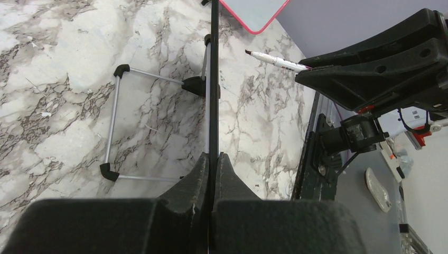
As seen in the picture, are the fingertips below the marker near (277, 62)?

yep

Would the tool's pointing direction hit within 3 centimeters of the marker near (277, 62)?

nope

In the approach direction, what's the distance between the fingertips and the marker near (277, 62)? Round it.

13 centimeters

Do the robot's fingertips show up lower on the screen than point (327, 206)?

nope

